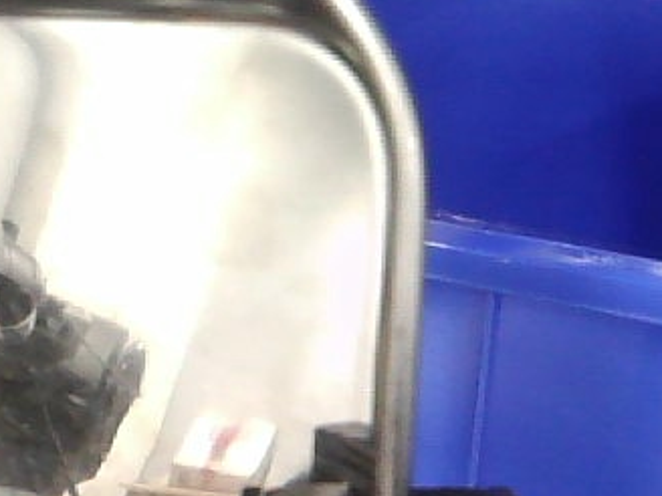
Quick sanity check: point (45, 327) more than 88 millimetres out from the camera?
Yes
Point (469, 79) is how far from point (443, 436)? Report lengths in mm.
Just about 327 millimetres.
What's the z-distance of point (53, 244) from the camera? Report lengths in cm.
It's roughly 19.4 centimetres from the lens.
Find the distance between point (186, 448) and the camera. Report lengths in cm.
It's 19.0 centimetres away.
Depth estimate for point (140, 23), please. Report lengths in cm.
Point (140, 23) sits about 16.0 centimetres away.
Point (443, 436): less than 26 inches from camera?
Yes
